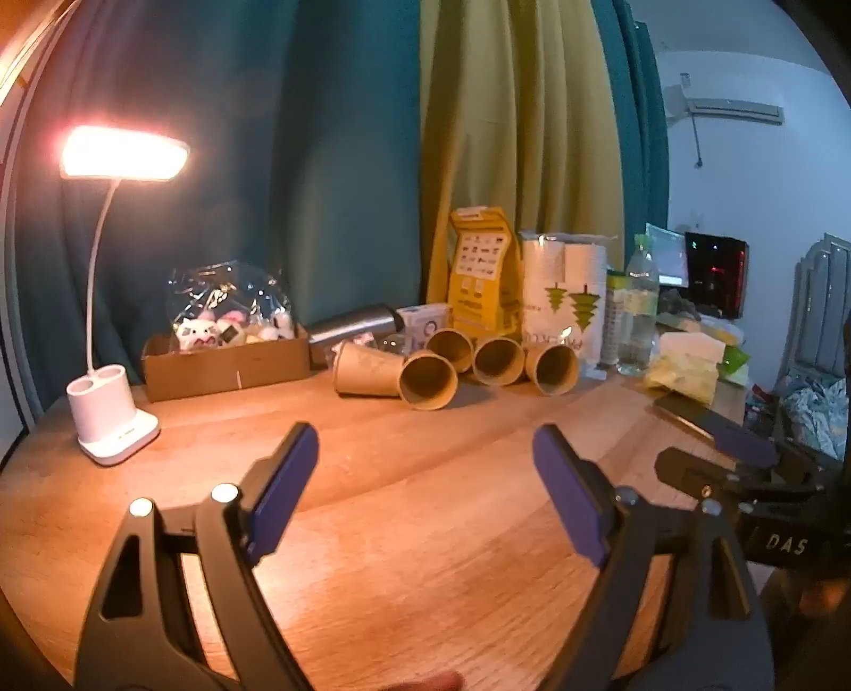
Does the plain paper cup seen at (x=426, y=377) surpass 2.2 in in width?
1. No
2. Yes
2
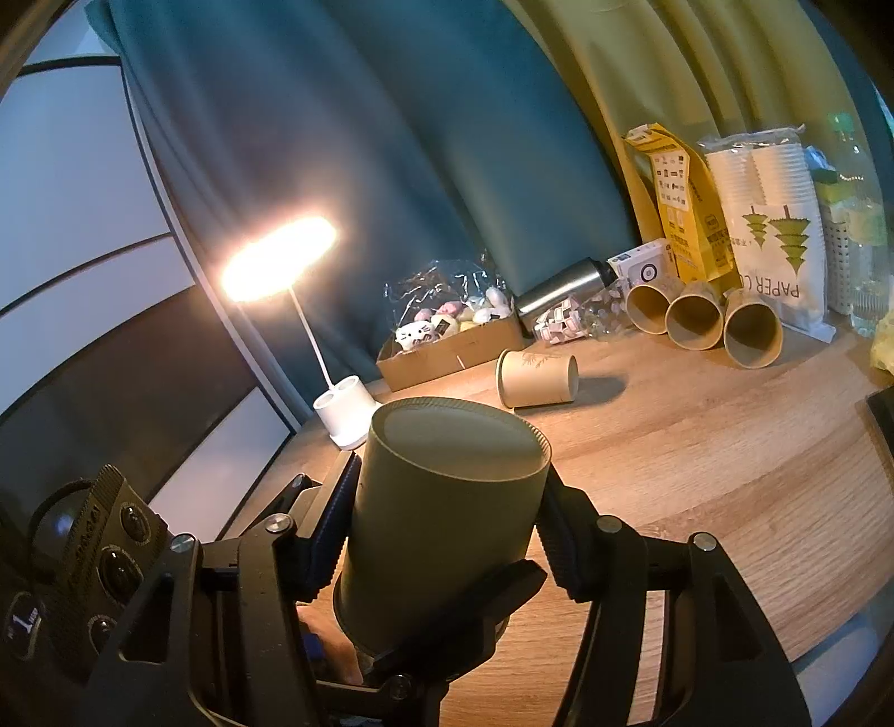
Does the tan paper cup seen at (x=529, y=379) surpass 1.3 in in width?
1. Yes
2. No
1
